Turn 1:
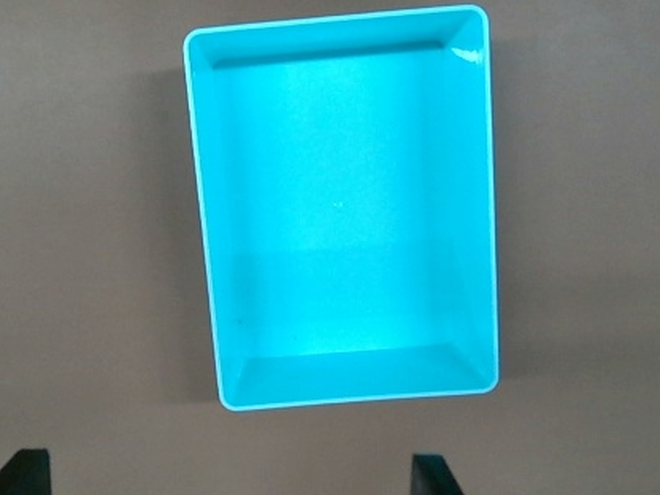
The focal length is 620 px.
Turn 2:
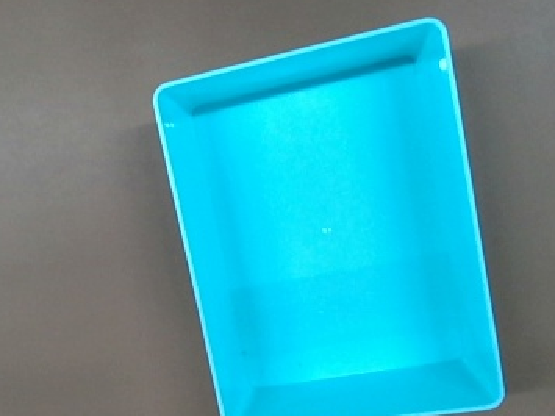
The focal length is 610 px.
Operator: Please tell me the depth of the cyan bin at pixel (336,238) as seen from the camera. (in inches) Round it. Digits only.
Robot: 25
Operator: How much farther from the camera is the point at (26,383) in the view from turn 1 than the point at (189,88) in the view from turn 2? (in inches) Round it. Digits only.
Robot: 3
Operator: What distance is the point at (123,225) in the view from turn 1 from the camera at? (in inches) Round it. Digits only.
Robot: 24
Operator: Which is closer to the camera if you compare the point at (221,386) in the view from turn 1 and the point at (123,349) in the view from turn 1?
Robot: point at (221,386) in the view from turn 1
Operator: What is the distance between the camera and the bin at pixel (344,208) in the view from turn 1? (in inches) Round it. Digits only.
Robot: 24
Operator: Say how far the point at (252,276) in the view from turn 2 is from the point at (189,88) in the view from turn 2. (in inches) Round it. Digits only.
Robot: 8
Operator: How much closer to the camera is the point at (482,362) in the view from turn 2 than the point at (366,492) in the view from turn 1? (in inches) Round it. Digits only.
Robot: 5
